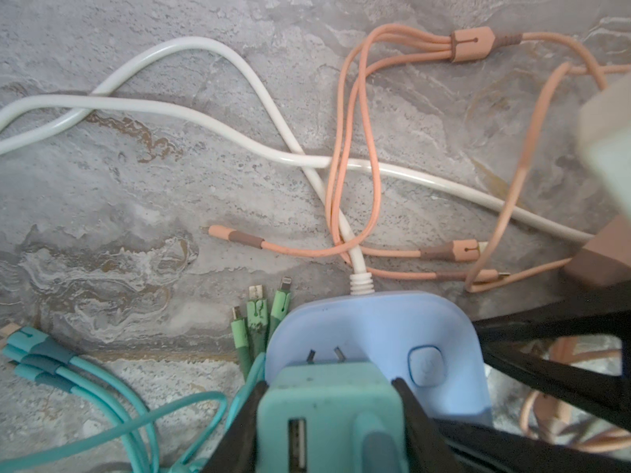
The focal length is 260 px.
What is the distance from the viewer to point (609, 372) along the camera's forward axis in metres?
0.13

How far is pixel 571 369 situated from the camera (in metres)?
0.11

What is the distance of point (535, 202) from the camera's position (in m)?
0.15

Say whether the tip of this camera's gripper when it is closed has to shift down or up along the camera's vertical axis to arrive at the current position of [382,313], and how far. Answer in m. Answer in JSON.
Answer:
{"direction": "up", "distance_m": 0.020}

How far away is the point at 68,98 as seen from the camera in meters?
0.16

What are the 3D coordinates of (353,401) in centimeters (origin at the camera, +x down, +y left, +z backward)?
(4.2, -1.1, -7.1)

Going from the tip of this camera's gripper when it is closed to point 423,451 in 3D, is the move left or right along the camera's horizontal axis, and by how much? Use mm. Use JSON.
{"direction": "right", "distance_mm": 22}

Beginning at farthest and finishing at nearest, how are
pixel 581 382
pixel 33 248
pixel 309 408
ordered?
pixel 33 248 → pixel 581 382 → pixel 309 408

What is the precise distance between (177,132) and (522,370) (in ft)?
0.73

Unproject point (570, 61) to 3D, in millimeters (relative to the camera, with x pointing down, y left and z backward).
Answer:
(-100, -155, -154)

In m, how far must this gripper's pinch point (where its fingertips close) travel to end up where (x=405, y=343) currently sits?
0.04

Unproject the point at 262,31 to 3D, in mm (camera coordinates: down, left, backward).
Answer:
(-121, 33, -172)

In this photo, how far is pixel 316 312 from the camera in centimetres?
12.1

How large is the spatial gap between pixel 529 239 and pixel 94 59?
28.6 centimetres

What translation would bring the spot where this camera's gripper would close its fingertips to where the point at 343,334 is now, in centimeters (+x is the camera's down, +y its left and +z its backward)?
(-1.1, -0.8, -2.4)

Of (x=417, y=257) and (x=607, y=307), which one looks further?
(x=417, y=257)

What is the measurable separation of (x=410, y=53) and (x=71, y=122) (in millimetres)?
208

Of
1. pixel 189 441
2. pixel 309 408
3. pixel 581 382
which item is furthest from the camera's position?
pixel 189 441

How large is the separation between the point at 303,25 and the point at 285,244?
5.15 inches

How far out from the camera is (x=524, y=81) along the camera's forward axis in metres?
0.15

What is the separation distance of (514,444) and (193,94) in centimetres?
21.8

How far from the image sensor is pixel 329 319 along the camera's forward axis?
0.12 metres

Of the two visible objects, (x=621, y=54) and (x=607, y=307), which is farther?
(x=621, y=54)

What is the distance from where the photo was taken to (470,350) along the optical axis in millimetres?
112

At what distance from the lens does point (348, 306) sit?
12.0 cm

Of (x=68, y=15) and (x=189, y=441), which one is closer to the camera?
(x=189, y=441)

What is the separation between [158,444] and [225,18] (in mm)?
240
